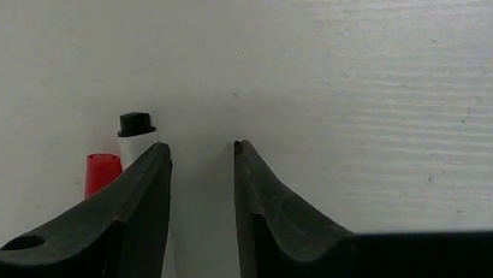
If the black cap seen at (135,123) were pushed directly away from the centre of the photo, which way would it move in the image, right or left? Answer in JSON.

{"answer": "left"}

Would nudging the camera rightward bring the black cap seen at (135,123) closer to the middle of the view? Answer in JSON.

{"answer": "no"}

